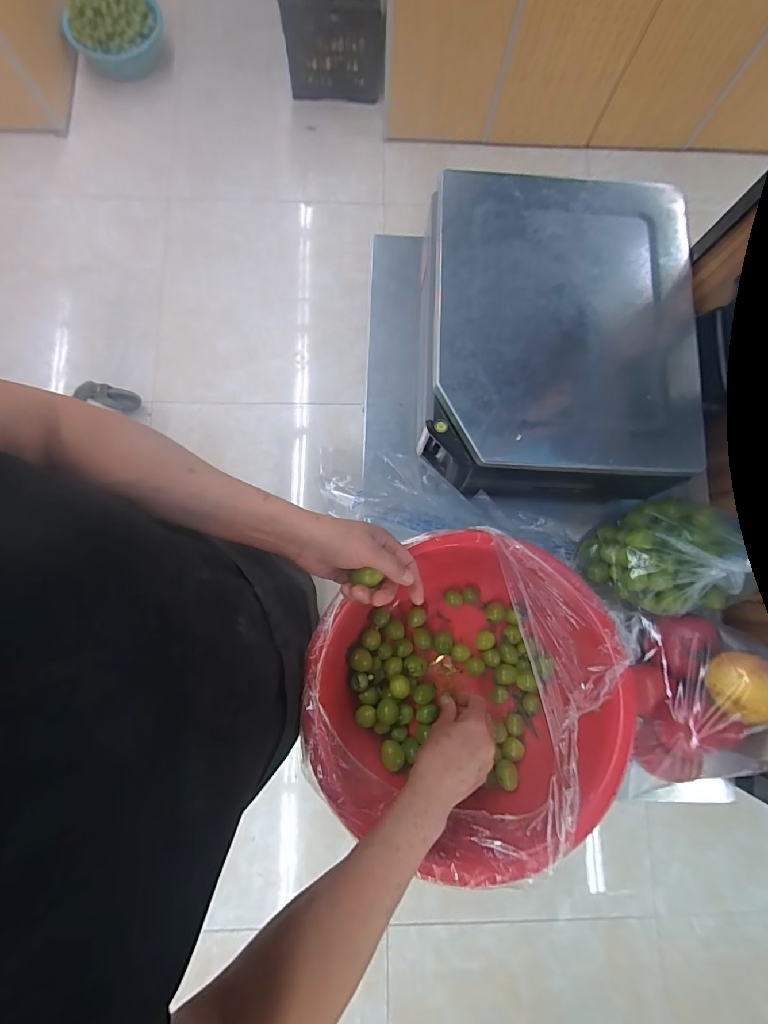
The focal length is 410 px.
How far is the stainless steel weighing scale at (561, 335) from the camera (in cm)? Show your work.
Edge pixels: (561, 177), (561, 498)
Real size: about 39.9 cm
Apparent size = 498 - 177 = 321 px
Distance = focal length * real size / apparent size = 410 * 39.9 / 321 = 51.0 cm
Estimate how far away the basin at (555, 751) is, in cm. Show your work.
Edge pixels: (475, 527), (475, 888)
Real size: about 42.0 cm
Apparent size = 888 - 527 = 361 px
Distance = focal length * real size / apparent size = 410 * 42.0 / 361 = 47.7 cm
